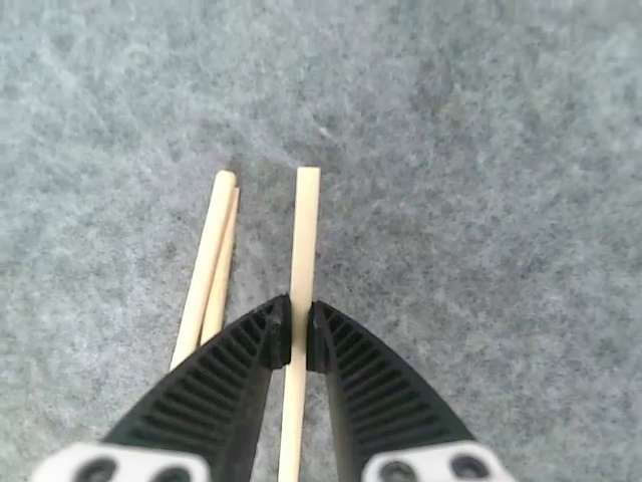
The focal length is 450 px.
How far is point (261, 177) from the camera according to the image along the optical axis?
0.440ft

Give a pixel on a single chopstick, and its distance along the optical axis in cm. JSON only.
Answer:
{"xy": [306, 231], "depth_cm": 12.7}

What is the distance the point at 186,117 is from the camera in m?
0.136

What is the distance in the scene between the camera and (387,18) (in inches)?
4.88

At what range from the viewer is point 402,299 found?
0.131 metres

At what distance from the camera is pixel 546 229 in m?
0.123

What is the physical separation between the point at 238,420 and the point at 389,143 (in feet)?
0.266

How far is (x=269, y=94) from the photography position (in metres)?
0.131

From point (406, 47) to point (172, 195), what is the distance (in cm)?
8.0

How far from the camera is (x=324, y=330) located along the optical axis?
11.1 centimetres

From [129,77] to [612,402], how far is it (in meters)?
0.166

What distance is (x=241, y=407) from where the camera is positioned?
0.295ft

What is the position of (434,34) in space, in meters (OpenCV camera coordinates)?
(0.031, -0.054, 0.122)

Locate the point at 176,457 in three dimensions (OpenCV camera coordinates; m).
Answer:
(-0.023, 0.036, 0.075)

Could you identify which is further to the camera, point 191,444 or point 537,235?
point 537,235

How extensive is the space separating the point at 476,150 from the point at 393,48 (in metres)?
0.036

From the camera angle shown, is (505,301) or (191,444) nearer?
(191,444)
